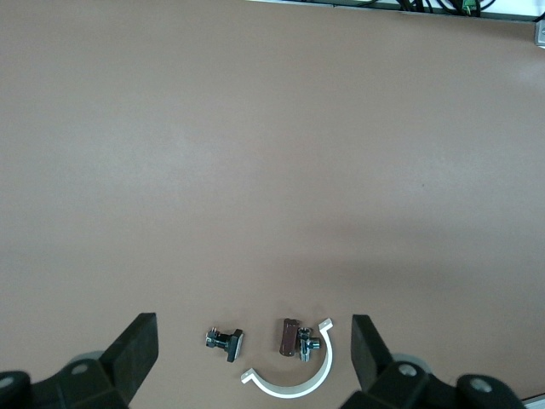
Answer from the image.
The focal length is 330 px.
viewer distance to the point at (235, 336)	23.7 in
the point at (312, 296) camera range	24.4 in
depth at the point at (489, 325)	25.0 in
the point at (157, 139) camera range	23.4 in
estimated 3D distance, the point at (157, 139) to the point at (235, 336)	15.1 in
distance from camera to the point at (298, 134)	23.7 in
the point at (397, 382)–the point at (312, 296) distance	21.1 in
